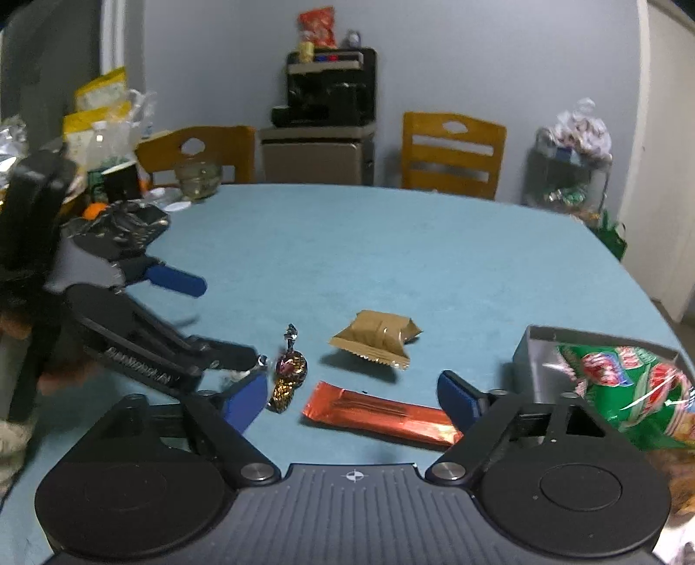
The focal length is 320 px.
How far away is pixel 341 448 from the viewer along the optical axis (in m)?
0.202

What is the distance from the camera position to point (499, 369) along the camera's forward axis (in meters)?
0.258

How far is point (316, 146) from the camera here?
111.4 centimetres

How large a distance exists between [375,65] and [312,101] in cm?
32.7

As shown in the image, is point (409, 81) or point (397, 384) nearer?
point (397, 384)

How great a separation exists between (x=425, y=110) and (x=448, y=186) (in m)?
0.389

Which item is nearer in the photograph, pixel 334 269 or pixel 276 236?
pixel 334 269

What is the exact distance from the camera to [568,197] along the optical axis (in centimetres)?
117.4

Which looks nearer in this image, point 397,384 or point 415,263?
point 397,384

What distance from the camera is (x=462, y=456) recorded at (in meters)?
0.062

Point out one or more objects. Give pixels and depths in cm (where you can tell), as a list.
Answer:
- grey tin (539,361): 21.5 cm
- black bag (130,224): 44.7 cm
- green snack bag (626,387): 15.2 cm
- orange-red bar (382,413): 21.4 cm
- dark foil-wrapped candy (289,374): 23.9 cm
- glass jar (198,178)

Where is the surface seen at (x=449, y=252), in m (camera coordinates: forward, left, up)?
(0.431, -0.127, 0.064)

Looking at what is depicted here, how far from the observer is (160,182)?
86.8cm

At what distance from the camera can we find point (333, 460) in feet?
0.639

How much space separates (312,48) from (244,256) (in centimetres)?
124.5

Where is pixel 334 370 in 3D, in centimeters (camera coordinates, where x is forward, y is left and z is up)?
(26.1, 1.8, -5.9)

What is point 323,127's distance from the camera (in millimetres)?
1098

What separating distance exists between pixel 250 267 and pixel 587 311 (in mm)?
424
